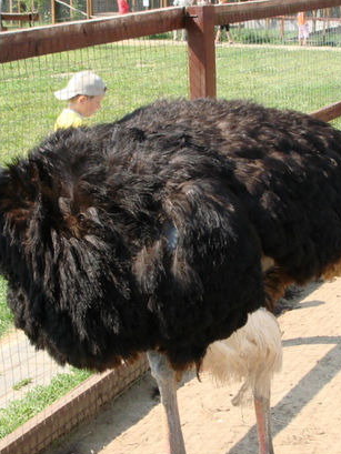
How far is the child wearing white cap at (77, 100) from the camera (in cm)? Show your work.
Endpoints: (54, 127), (103, 80)
Physical span: about 30.2 cm
Span in the image = sqrt((103 - 54)^2 + (127 - 80)^2) = 68 px
Focal length: about 1040 px
Distance from the camera = focal length * physical span / span in the image = 1040 * 30.2 / 68 = 461.9 cm
